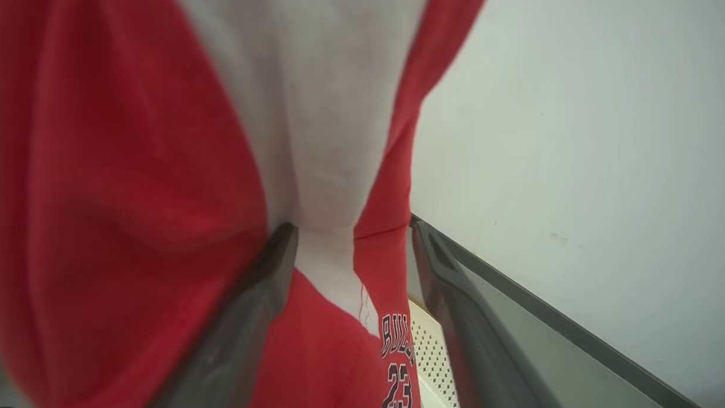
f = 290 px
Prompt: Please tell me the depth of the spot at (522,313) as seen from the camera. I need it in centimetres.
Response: 66.6 centimetres

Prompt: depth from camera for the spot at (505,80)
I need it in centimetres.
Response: 58.6 centimetres

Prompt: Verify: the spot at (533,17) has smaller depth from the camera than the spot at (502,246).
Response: yes

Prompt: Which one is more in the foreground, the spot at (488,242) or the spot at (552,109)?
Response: the spot at (552,109)

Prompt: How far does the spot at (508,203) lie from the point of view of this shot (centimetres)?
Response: 64.6 centimetres

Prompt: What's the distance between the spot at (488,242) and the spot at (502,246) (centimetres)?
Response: 3.7 centimetres

